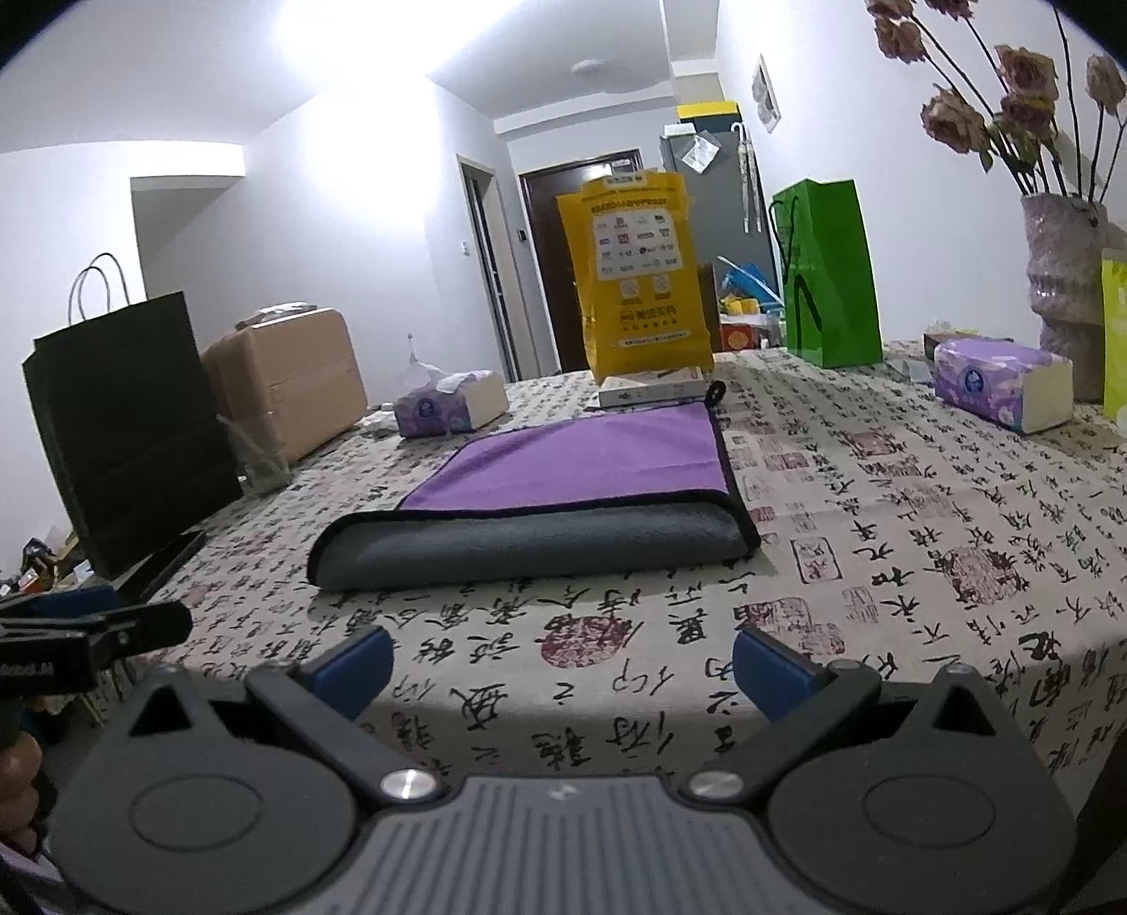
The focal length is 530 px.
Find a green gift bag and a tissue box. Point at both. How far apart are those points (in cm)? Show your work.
Green gift bag: at (819, 230), depth ≈ 56.6 cm
Tissue box: at (459, 402), depth ≈ 65.6 cm
Gap in the image plane ≈ 52.8 cm
Depth gap = 65.6 - 56.6 = 9.0 cm
Distance = sqrt(gap in the image plane^2 + depth gap^2) = sqrt(52.8^2 + 9.0^2) = 53.6 cm
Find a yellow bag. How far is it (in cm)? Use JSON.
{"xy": [627, 224], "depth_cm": 62.5}
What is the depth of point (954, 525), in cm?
25.1
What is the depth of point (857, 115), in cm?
97.1
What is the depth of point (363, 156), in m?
2.55
